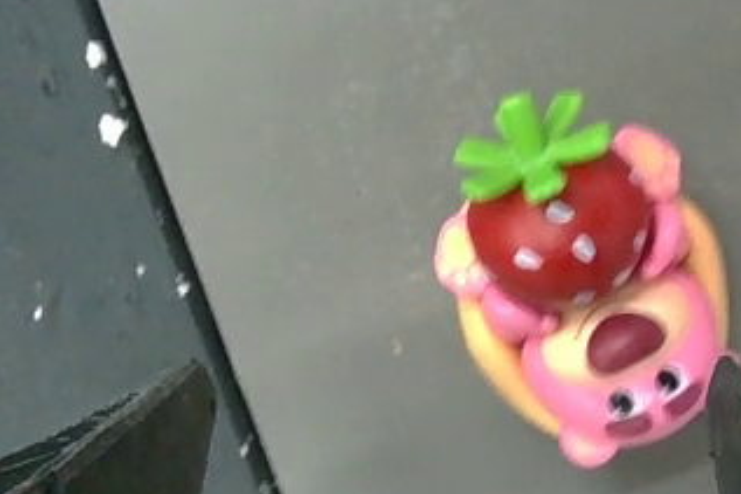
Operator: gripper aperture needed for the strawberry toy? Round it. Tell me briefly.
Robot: Just about 3 cm.
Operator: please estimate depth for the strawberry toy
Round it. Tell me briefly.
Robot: 14 cm or so.
